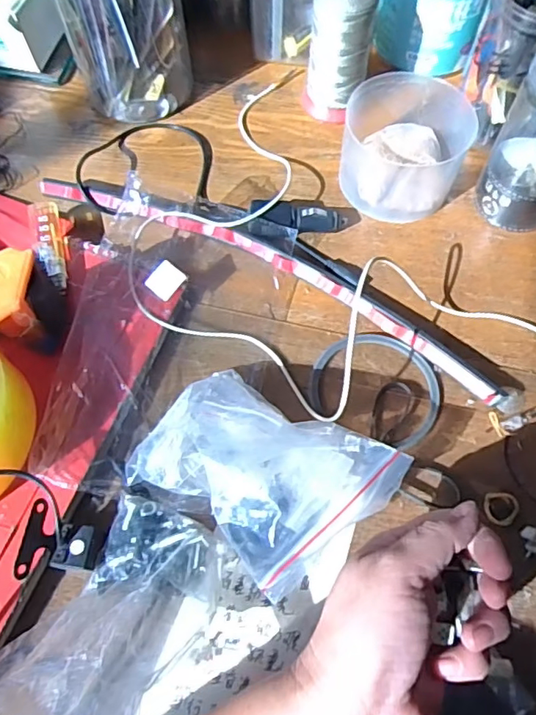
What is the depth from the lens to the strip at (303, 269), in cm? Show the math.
Edge pixels: (44, 179), (518, 403)
Real span parallel to the image plane ~ 38.7 cm
Span in the image = sqrt((518 - 44)**2 + (403 - 179)**2) = 524 px
Focal length ~ 550 px
Depth = focal length * real span / span in the image = 550 * 38.7 / 524 = 40.6 cm
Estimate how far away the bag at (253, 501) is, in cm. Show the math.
Edge pixels: (187, 387), (356, 523)
Real span parallel to the image plane ~ 12.6 cm
Span in the image = sqrt((356 - 187)**2 + (523 - 387)**2) = 217 px
Depth = focal length * real span / span in the image = 550 * 12.6 / 217 = 31.9 cm
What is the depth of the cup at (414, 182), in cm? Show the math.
Edge pixels: (405, 72), (405, 223)
Real span parallel to the image plane ~ 12.0 cm
Span in the image = 223 - 72 = 151 px
Depth = focal length * real span / span in the image = 550 * 12.0 / 151 = 43.7 cm
